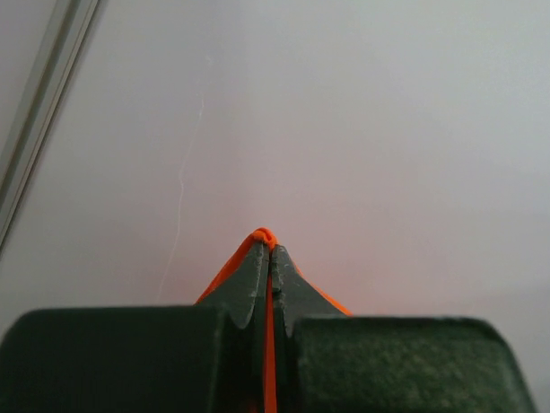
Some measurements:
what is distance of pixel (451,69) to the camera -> 44.7 cm
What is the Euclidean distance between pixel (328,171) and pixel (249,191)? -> 11.1 cm
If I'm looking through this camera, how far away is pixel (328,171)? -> 47.6 cm
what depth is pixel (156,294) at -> 51.9 cm
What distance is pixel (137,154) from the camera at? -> 44.4 cm
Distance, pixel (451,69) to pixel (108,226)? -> 49.9 cm
